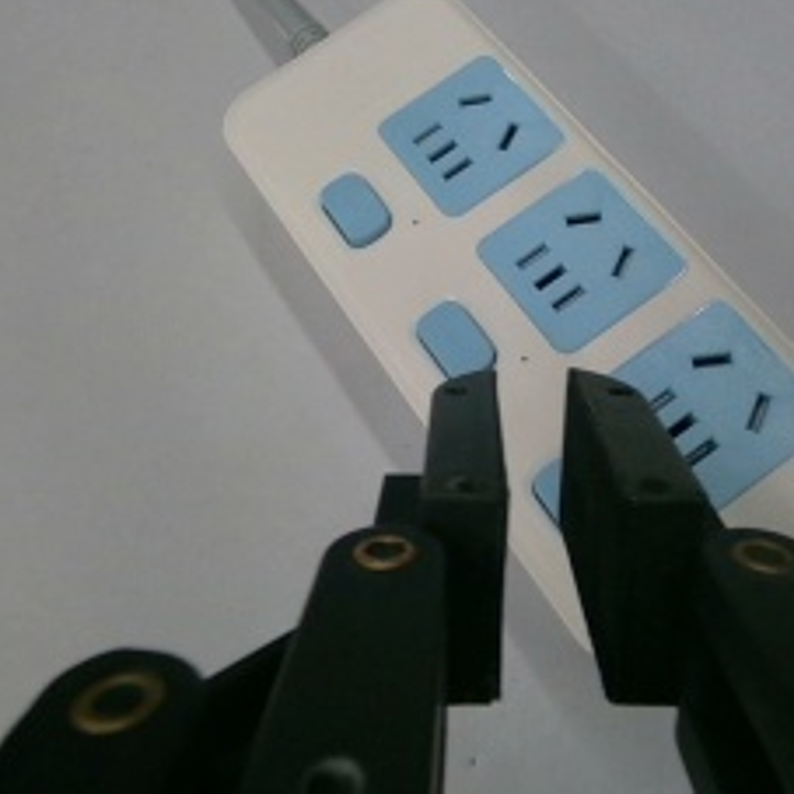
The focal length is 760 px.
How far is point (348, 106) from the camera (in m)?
0.188
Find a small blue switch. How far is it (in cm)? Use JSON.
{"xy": [355, 208], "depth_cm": 17.6}
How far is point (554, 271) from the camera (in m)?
0.165
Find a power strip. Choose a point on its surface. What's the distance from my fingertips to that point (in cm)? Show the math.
Where the fingertips would meet: at (513, 418), depth ~ 11.2 cm
Power strip: at (498, 257), depth ~ 16.8 cm
Ahead = object depth - fingertip depth = 16.8 - 11.2 = 5.6 cm
Right of the fingertips ~ 0.1 cm
Down from the fingertips ~ -3.2 cm
Straight-line distance = sqrt(ahead**2 + right**2 + down**2) = sqrt(5.6**2 + 0.1**2 + (-3.2)**2) = 6.5 cm
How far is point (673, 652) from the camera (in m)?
0.077
